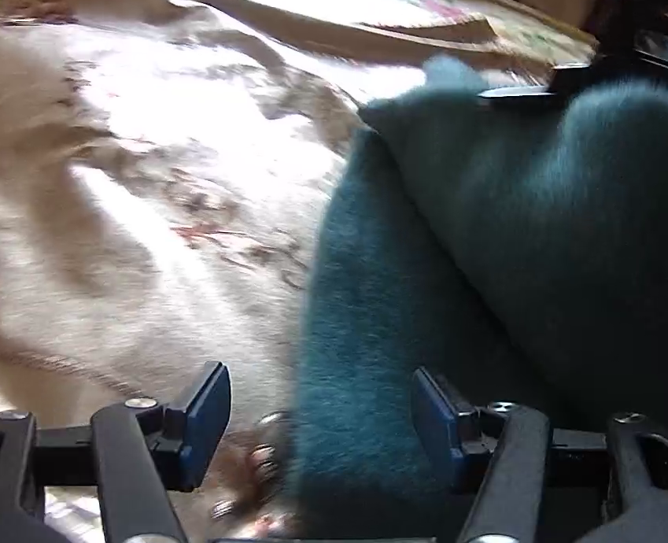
How far is the surface at x=75, y=378 from where the picture was taken? Reply in plain English.
Answer: Close to 0.183 m.
Find the depth of the surface at x=105, y=394. Reply in plain English.
Answer: The depth is 0.183 m.
Is the surface at x=330, y=131 farther from the camera than the surface at x=295, y=300? (yes/no)
Answer: Yes
How far would I have to move to get from the surface at x=105, y=394 to the surface at x=75, y=378 in a straight line? Reply in plain English.
Answer: Roughly 0.012 m in a straight line.
the depth at the surface at x=104, y=220? Reply in plain English.
Answer: I'd estimate 0.247 m.
The surface at x=142, y=58: more than 0.83 m from the lens or not? (yes/no)
Answer: No
How far off is the surface at x=2, y=294 from whoever took this picture? Reply in plain English.
Answer: 0.201 m, roughly.
